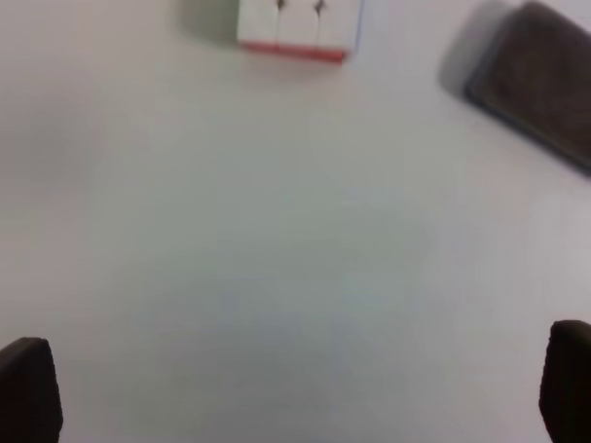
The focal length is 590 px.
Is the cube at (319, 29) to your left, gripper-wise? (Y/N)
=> N
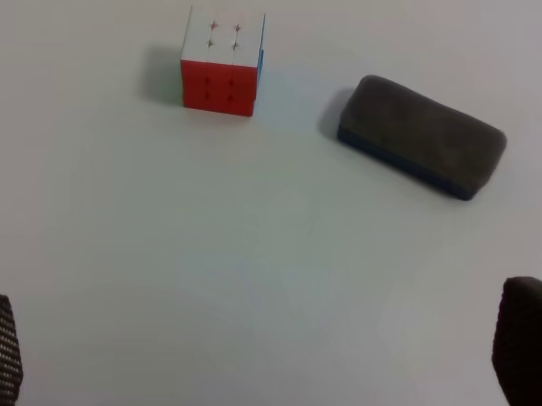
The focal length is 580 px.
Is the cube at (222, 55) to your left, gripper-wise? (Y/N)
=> Y
